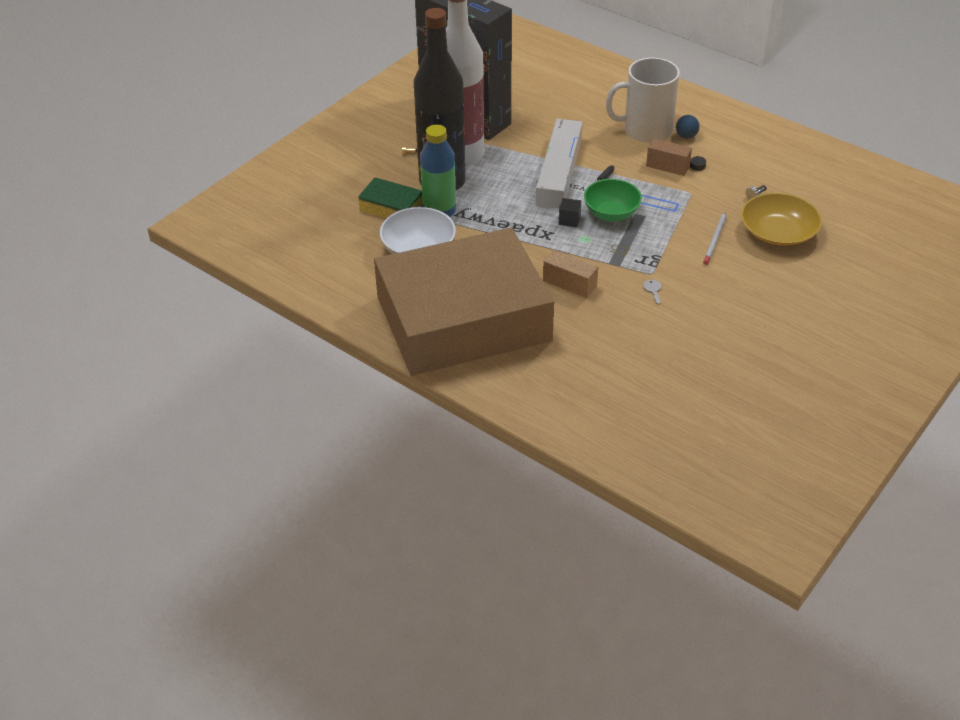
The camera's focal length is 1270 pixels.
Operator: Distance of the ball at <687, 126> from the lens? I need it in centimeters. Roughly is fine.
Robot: roughly 211 cm
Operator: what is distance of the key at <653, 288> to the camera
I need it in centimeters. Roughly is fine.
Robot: roughly 187 cm
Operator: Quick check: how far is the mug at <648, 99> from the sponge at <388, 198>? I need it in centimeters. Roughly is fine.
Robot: roughly 46 cm
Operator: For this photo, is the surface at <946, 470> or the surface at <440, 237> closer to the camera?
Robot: the surface at <440, 237>
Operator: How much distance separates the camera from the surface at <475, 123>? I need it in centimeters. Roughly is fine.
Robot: roughly 204 cm
